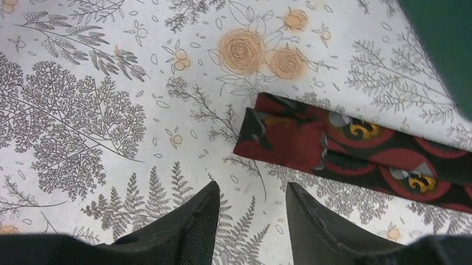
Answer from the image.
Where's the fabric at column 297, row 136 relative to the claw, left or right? Right
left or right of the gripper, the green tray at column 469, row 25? Right
